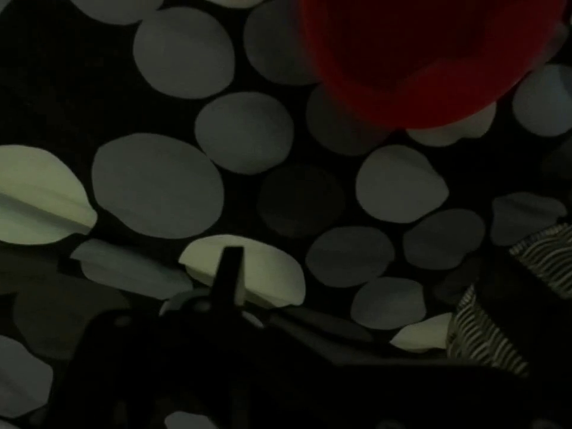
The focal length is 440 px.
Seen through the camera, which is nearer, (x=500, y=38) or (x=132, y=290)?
(x=500, y=38)

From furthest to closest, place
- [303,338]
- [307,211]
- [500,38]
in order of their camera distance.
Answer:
1. [303,338]
2. [307,211]
3. [500,38]

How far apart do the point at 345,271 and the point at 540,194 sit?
0.423 feet

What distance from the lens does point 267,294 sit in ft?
1.014

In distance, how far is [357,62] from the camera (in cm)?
24.2

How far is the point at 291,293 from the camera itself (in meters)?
0.309

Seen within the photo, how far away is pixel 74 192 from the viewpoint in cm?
28.6

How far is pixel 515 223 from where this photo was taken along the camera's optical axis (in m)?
0.279

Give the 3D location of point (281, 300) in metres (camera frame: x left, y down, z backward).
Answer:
(0.003, 0.061, -0.311)

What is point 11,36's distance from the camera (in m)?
0.246

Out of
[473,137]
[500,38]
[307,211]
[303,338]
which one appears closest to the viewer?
[500,38]

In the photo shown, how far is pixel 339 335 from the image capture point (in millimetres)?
319

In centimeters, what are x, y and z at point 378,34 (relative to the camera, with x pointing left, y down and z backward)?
(-4.9, -9.6, -23.5)

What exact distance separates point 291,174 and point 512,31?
0.139m

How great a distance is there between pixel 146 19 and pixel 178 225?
12.6cm

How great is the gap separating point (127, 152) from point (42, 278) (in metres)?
0.121

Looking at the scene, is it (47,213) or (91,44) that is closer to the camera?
(91,44)

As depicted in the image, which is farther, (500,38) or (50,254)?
(50,254)

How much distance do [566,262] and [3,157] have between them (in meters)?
0.348

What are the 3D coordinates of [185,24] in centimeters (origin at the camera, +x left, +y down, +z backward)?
(5.5, -10.3, -23.7)

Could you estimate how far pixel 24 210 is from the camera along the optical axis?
0.291 m

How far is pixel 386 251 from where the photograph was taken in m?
0.292

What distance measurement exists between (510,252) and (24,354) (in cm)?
36.4
